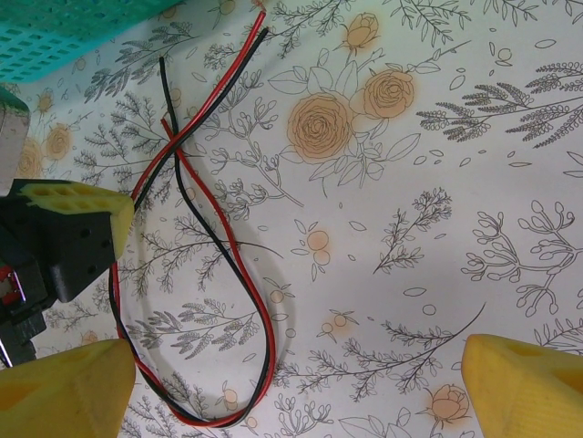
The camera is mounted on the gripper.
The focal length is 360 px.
the teal basket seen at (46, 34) distance from fingertips (centimeters): 25.7
